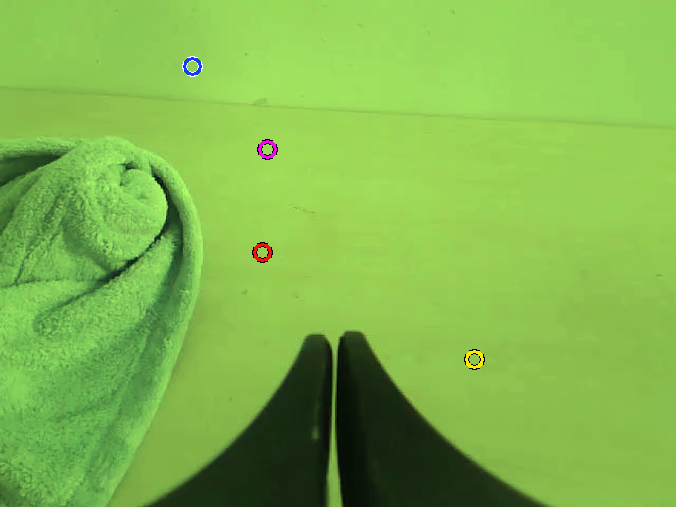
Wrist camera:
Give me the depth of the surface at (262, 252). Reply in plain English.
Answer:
Along the camera's viewing axis, the surface at (262, 252) is 0.426 m out.
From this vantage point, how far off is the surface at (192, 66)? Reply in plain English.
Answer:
The surface at (192, 66) appears at a camera distance of 0.671 m.
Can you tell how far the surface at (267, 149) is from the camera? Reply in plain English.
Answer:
The distance from the camera to the surface at (267, 149) is 0.579 m.
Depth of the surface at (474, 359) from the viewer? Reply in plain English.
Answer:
The camera's distance to the surface at (474, 359) comes out to 0.337 m.
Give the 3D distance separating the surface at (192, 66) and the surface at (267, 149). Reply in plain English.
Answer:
The distance from the surface at (192, 66) to the surface at (267, 149) is 0.186 m.
